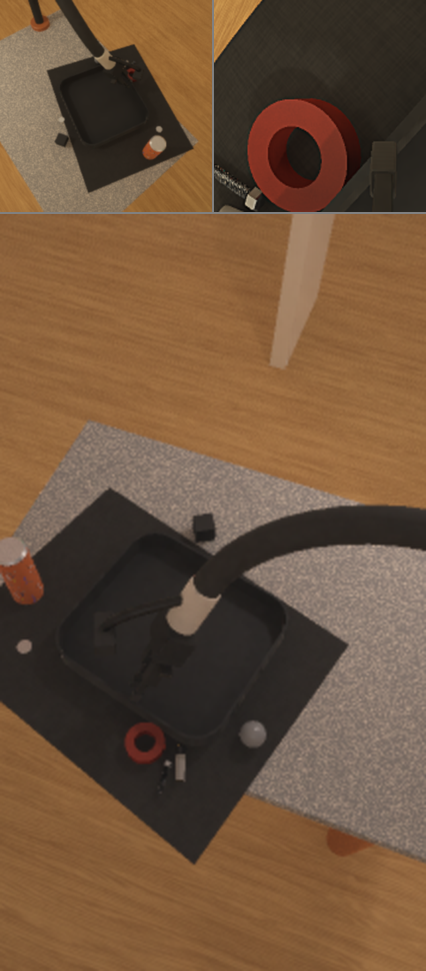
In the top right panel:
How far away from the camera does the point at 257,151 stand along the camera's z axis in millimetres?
199

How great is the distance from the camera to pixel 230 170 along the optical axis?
23.3 cm

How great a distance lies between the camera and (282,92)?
21.3cm

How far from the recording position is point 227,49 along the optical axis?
23.0cm
